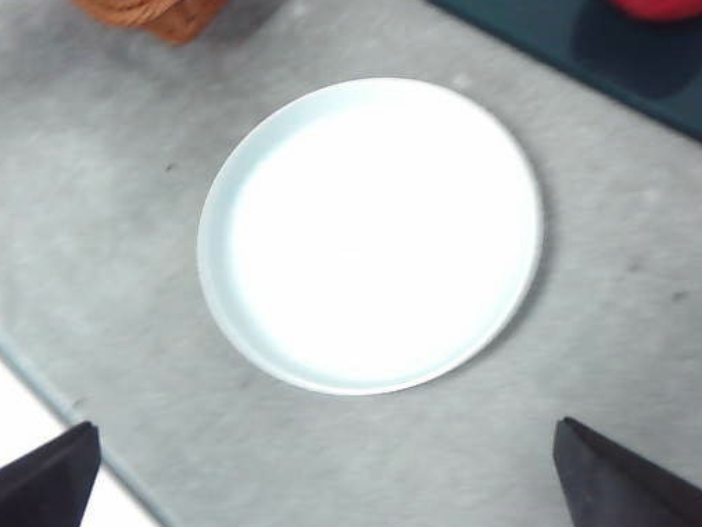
camera range to the plate at (369, 235) = 354 millimetres
camera-to-spot at pixel (175, 401) distance = 347 millimetres
point-to-point distance the plate at (369, 235)–the tray at (594, 42) = 168 millimetres
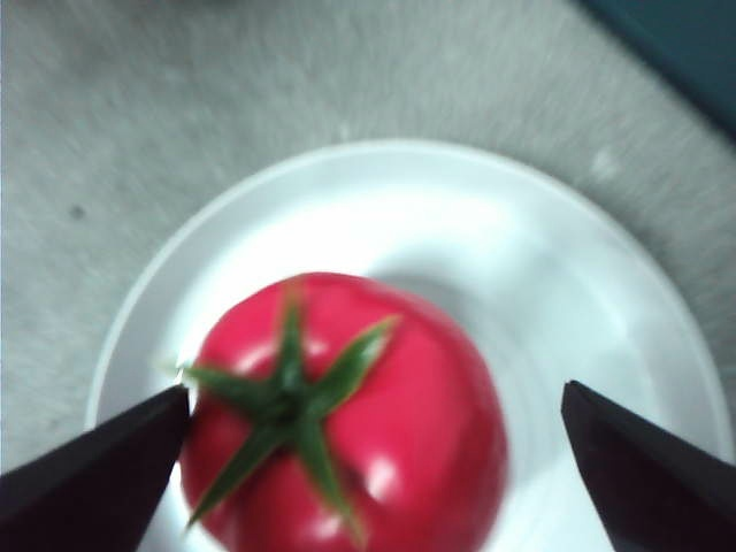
camera range to the tomato at (346, 415) = 102 millimetres
camera-to-plate at (575, 265) distance = 163 millimetres
point-to-point distance the plate at (575, 265)–the tomato at (346, 415) = 96 millimetres
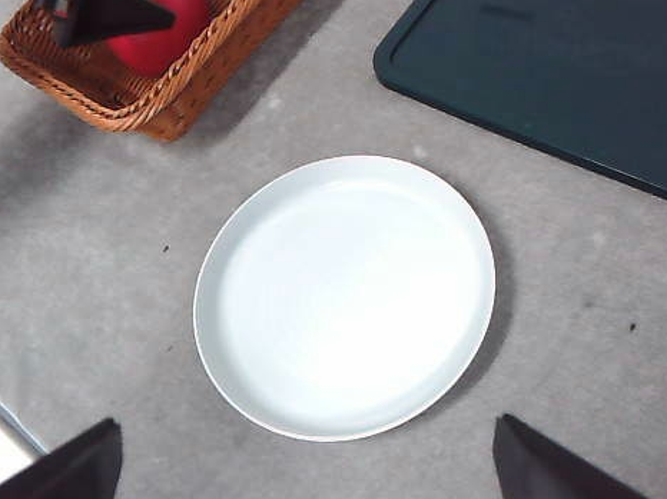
camera range to the spot at pixel (514, 266) = 382 millimetres
camera-to-spot at pixel (573, 268) distance = 372 millimetres
point-to-point distance the grey plate at (347, 293)–the spot at pixel (0, 399) = 254 millimetres
